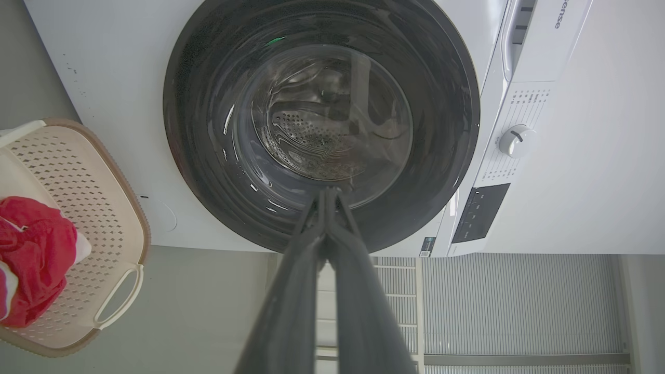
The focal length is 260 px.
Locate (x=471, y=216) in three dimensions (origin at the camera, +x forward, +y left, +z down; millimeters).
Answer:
(543, -300, 80)

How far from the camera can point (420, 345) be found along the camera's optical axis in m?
1.633

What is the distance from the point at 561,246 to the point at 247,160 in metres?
0.817

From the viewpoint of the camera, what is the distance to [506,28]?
346mm

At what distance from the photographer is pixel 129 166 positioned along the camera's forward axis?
1.663 ft

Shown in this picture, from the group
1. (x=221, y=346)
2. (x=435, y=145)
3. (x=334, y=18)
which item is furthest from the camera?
(x=221, y=346)

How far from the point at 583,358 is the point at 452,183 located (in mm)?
2224

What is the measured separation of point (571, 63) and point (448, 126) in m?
0.230

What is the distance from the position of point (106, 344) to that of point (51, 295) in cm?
26.2

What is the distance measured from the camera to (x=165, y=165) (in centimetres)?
50.0

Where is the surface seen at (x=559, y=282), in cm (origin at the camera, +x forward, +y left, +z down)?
(166.3, -154.9, 70.4)

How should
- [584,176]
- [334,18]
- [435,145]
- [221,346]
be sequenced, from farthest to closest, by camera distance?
[221,346] → [584,176] → [435,145] → [334,18]

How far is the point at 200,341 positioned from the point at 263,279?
0.688 m

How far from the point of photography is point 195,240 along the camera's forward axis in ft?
1.983

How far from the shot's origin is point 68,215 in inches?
17.30

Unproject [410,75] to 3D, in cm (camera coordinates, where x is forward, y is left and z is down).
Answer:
(36.8, -11.4, -15.2)

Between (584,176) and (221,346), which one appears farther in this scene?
(221,346)

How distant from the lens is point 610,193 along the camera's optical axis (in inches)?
21.23

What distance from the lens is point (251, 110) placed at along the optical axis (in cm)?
46.7

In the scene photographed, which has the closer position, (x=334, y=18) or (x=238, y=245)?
(x=334, y=18)

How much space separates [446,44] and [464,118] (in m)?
0.108

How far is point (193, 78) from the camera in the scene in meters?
0.376

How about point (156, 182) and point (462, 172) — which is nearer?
point (462, 172)
